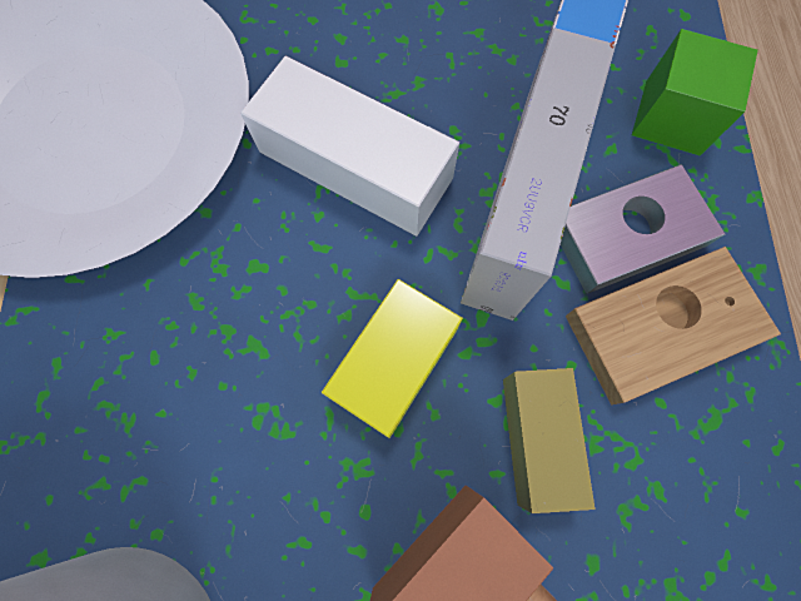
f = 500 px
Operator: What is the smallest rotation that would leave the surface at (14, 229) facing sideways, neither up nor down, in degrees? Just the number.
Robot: 67
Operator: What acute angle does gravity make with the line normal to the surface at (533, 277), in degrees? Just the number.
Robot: 89
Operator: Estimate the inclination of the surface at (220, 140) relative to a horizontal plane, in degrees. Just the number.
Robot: 23
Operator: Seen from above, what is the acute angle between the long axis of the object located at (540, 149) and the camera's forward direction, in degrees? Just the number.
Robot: 21
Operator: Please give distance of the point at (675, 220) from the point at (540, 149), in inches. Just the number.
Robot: 4.2
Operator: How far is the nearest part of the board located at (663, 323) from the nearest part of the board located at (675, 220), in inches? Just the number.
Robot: 0.2
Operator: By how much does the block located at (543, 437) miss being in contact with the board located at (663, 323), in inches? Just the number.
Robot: 0.8
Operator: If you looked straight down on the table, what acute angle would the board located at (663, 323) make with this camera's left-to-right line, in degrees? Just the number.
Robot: 22
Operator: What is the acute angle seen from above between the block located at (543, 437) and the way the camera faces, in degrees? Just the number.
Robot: 2
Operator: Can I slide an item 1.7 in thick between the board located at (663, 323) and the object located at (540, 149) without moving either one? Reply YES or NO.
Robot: NO
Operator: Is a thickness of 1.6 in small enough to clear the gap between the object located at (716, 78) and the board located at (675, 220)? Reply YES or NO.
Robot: NO
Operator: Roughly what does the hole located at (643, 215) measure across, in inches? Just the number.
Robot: 0.9
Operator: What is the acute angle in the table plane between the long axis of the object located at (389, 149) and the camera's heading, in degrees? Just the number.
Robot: 58
